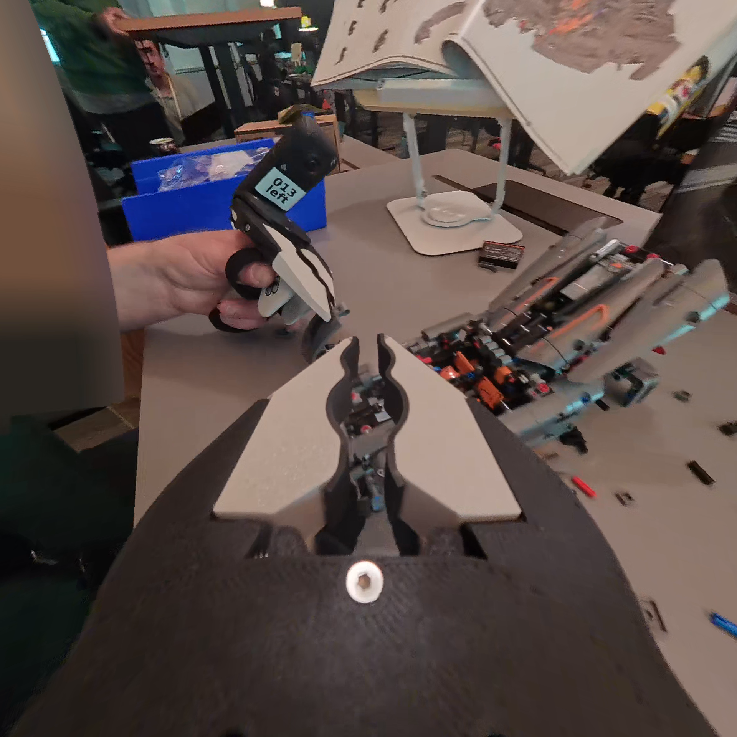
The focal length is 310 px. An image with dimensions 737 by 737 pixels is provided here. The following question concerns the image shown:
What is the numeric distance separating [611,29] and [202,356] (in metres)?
0.526

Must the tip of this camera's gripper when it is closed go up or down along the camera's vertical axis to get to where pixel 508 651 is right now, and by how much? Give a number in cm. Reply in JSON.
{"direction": "down", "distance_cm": 5.4}

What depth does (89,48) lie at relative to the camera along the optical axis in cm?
136.1

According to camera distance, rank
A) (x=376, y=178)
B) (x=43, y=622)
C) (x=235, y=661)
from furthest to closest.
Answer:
(x=376, y=178) > (x=43, y=622) > (x=235, y=661)

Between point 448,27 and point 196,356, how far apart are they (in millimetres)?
475

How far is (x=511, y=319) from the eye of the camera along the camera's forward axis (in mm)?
241

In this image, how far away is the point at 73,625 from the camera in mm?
217

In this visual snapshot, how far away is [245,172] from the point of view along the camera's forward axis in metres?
0.448

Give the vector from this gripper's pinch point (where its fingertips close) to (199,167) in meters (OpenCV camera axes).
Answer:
(-0.236, -0.265, 0.279)

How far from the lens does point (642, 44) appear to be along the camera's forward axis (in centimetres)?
29.4

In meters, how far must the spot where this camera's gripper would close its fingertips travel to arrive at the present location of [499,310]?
0.156

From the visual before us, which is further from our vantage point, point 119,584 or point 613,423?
point 613,423

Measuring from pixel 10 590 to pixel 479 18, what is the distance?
0.612 metres

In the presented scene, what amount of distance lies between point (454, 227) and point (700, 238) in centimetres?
29.3

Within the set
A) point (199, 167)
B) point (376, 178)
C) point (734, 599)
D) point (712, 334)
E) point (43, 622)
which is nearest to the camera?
point (734, 599)

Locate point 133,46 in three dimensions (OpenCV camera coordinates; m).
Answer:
(-1.105, -1.513, 1.453)

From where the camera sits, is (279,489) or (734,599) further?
(734,599)

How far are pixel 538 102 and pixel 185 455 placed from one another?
18.72 inches

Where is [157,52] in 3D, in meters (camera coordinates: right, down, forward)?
(-1.099, -1.650, 1.614)

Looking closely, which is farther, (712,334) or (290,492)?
(712,334)

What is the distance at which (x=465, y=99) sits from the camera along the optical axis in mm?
366

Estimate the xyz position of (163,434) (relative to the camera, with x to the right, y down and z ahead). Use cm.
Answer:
(-18.0, 5.8, 27.2)

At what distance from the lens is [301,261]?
0.250m

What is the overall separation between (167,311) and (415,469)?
334mm

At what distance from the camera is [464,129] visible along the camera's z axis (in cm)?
217.9

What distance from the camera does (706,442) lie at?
9.13 inches

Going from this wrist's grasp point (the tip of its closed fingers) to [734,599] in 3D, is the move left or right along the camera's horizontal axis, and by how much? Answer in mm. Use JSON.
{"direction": "right", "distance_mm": 201}
